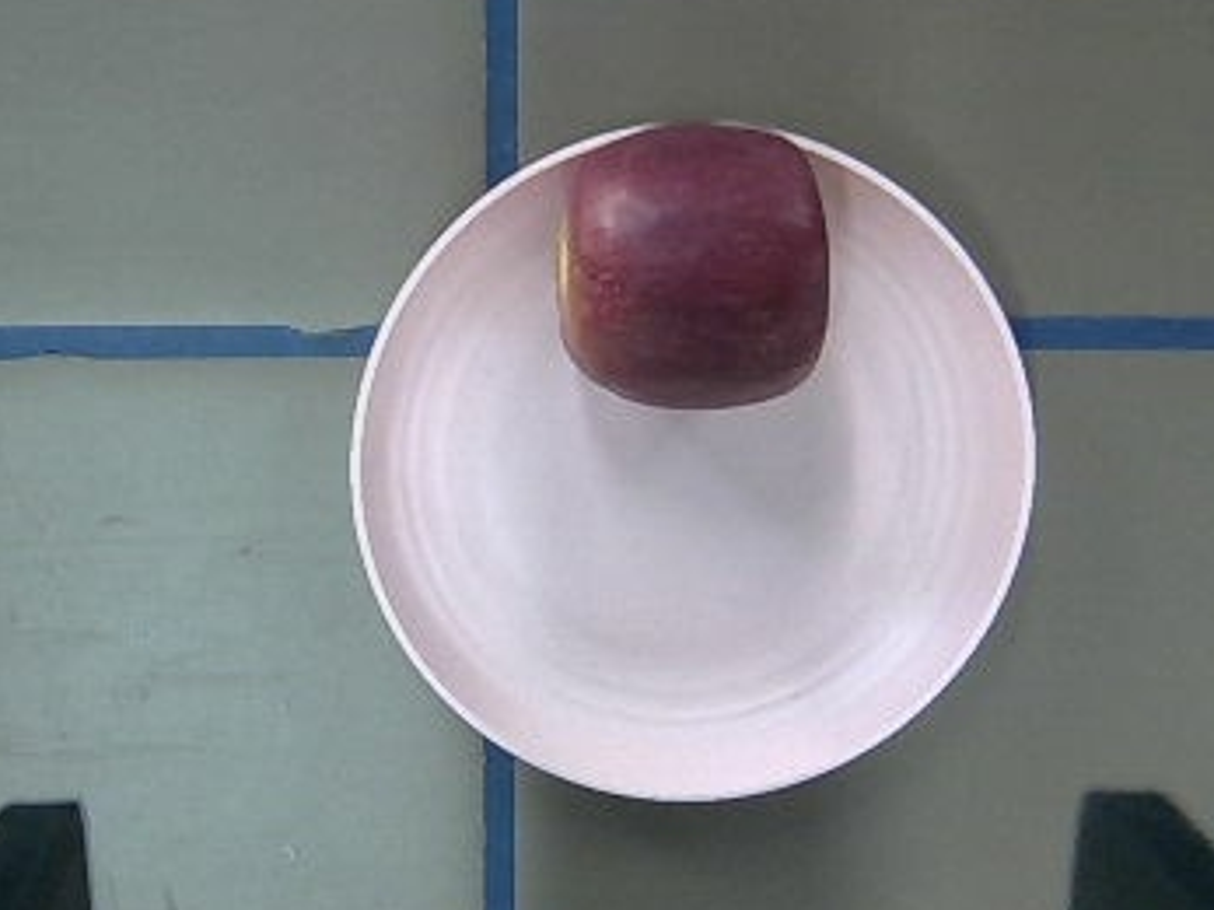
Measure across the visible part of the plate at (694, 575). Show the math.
Physical size ≈ 19.8 cm
Edges: (351, 448), (1032, 488)
Size in the image = √((1032 - 351)² + (488 - 448)²) = 682 px
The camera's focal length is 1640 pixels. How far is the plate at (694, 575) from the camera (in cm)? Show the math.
Depth = focal length · physical size / size in the image = 1640 · 19.8 / 682 = 47.6 cm
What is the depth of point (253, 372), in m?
0.497
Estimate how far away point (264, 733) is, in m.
0.514
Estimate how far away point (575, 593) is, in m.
0.499
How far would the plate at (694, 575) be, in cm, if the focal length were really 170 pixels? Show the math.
Depth = focal length · physical size / size in the image = 170 · 19.8 / 682 = 4.9 cm
